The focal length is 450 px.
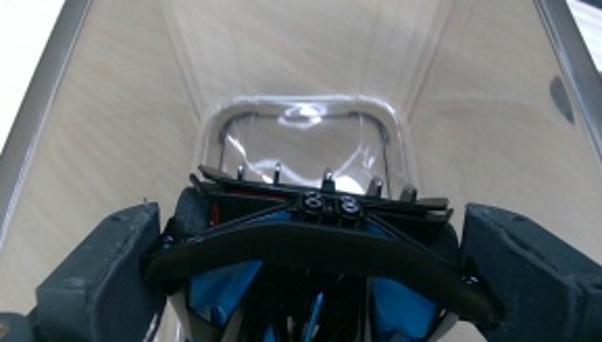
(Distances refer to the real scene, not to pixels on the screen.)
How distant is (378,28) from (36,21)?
265 millimetres

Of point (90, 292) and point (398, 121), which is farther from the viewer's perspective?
point (398, 121)

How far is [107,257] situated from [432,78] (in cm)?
27.7

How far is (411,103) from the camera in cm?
30.1

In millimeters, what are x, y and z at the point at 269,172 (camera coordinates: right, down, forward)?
(-19, 1, 272)

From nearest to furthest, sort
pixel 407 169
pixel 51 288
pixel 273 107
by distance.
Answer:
pixel 51 288
pixel 407 169
pixel 273 107

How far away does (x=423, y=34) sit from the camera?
1.071 ft

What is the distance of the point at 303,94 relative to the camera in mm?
305

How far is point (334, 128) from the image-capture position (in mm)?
290

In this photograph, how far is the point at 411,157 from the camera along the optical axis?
277 mm

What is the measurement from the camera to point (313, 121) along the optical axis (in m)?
0.293

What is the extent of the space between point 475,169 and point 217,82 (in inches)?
6.69

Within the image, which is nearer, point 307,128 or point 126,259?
point 126,259

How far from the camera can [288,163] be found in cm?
27.5

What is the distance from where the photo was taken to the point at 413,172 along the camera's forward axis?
27.1 cm

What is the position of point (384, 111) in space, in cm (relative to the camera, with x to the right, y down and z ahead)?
(5.3, -3.8, 29.7)

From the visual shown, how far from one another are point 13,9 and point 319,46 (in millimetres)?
254
